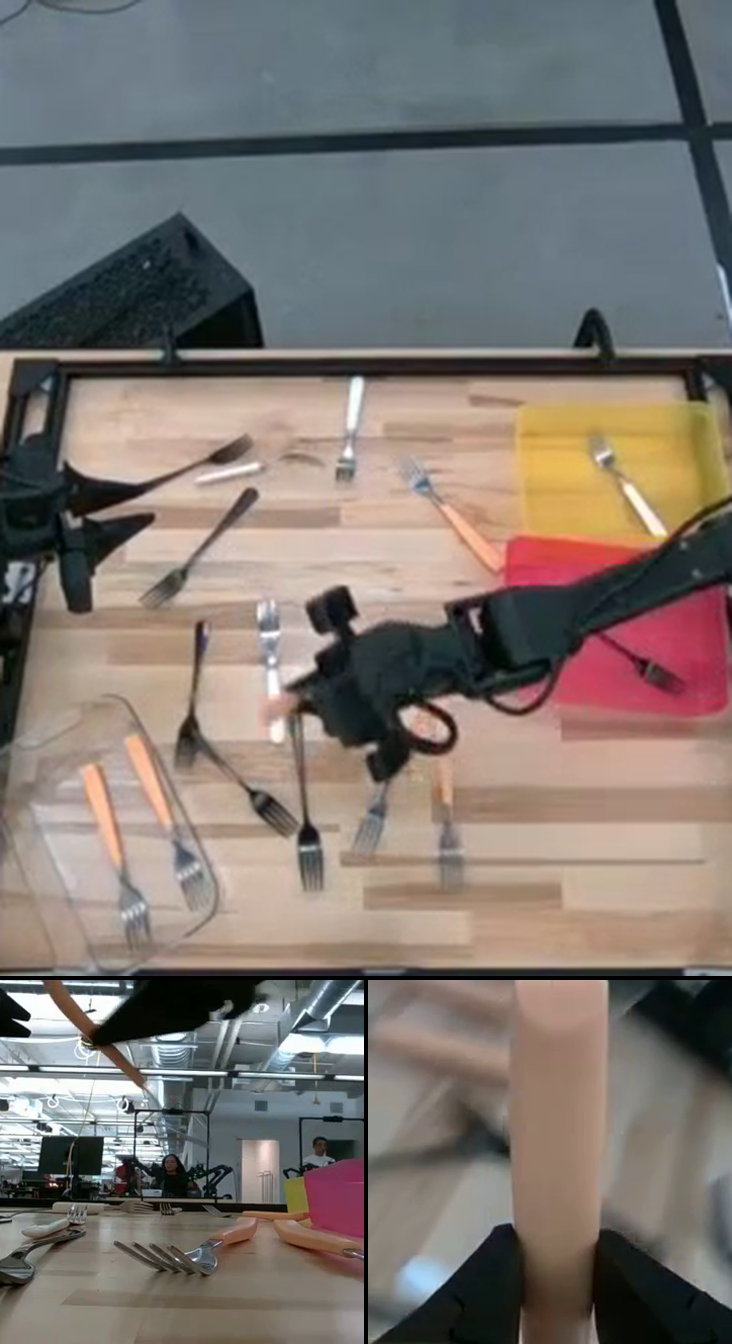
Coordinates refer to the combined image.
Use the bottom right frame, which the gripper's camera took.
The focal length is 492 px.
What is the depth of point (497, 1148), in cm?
30.1
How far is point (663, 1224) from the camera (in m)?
0.33
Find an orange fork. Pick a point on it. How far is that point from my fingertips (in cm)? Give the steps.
Where the fingertips would meet: pixel (553, 1250), depth ~ 10.9 cm
Orange fork: pixel (559, 1133), depth ~ 9.2 cm
Ahead = object depth - fingertip depth = 9.2 - 10.9 = -1.7 cm
Right of the fingertips ~ -0.1 cm
Down from the fingertips ~ -2.5 cm
Distance = sqrt(ahead**2 + right**2 + down**2) = sqrt((-1.7)**2 + (-0.1)**2 + (-2.5)**2) = 3.0 cm
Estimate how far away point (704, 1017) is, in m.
0.43
